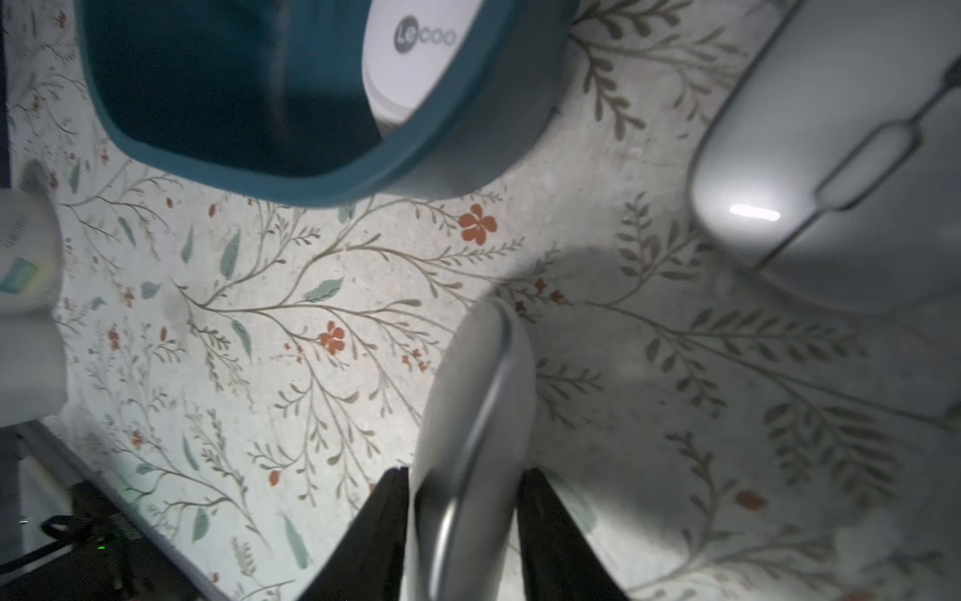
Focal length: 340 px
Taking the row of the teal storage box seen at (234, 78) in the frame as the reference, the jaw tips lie below it.
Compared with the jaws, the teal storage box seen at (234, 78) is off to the left.
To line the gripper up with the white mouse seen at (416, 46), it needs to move 15 mm left.
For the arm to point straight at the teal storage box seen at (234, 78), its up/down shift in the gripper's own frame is 102 mm up.
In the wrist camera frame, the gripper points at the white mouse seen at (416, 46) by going up.
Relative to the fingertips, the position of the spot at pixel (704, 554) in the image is lower.
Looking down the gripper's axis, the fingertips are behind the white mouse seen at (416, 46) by 48 mm.
